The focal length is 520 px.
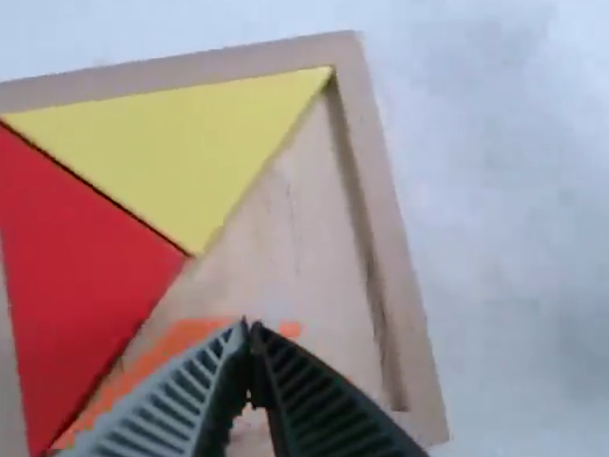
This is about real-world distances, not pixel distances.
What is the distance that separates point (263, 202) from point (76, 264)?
5.5 centimetres

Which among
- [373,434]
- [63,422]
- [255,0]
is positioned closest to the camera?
[373,434]

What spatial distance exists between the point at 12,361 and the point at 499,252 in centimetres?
14.2

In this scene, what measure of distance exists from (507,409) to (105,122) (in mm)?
141

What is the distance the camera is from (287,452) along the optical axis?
87mm

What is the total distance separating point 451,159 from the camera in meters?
0.161

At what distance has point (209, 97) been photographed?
0.154 meters

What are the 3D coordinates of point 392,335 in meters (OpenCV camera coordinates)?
(0.025, 0.031, 0.152)

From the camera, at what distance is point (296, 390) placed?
10.2 centimetres

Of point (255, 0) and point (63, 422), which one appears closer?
point (63, 422)

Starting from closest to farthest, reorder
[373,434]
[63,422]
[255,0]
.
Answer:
[373,434] → [63,422] → [255,0]

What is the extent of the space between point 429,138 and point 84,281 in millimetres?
108

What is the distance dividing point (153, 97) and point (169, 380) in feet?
0.291

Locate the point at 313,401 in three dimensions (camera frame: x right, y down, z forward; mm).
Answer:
(2, 32, 97)

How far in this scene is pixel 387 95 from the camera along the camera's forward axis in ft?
0.533

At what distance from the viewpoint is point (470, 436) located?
15.0 centimetres

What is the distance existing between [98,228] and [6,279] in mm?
30

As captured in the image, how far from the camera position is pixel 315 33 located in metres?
0.164

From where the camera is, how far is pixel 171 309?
148mm

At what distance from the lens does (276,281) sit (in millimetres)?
152

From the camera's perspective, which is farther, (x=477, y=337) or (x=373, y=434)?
(x=477, y=337)

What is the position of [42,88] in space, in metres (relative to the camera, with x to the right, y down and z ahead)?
(-0.077, -0.041, 0.152)

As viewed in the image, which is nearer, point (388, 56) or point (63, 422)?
point (63, 422)
